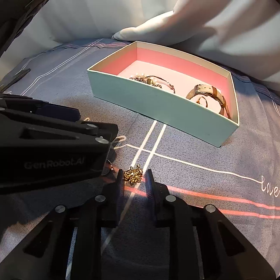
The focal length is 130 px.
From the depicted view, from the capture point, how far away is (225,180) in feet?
0.393

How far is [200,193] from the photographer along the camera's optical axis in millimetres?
115

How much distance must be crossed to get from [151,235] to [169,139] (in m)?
0.105

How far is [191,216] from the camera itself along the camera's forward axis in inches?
2.63

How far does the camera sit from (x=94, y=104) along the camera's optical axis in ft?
0.578

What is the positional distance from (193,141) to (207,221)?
4.32 inches

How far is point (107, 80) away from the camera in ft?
0.494

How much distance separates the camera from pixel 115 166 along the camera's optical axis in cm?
13.1

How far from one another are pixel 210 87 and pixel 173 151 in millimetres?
86

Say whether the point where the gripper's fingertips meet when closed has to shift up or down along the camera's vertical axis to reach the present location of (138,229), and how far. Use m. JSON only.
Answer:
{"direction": "down", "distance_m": 0.041}

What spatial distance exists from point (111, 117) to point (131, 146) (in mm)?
49

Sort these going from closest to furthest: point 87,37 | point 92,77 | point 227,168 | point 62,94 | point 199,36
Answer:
point 227,168 < point 92,77 < point 62,94 < point 199,36 < point 87,37

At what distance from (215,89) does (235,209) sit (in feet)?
0.435

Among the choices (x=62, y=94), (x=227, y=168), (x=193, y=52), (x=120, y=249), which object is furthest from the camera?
(x=193, y=52)

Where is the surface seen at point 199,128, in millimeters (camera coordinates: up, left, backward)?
(13, -70, -144)

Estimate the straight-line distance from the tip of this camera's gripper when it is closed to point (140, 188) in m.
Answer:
0.015

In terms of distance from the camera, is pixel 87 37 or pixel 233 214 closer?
pixel 233 214

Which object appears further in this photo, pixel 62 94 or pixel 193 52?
pixel 193 52

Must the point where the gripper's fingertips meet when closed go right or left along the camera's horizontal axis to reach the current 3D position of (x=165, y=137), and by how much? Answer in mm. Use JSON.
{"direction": "right", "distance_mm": 35}

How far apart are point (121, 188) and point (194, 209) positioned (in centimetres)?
5.5

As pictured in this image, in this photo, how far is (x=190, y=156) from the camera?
14.0 cm

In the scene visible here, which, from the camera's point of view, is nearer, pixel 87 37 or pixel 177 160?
pixel 177 160

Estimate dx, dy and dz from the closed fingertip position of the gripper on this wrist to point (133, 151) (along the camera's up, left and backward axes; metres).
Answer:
(0.024, 0.002, -0.013)

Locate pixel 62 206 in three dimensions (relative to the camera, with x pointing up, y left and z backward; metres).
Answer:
(-0.041, 0.047, -0.064)

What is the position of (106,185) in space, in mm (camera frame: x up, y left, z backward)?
(-34, 24, -92)

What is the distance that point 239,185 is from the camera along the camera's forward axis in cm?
11.4

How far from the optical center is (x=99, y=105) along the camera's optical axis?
176 mm
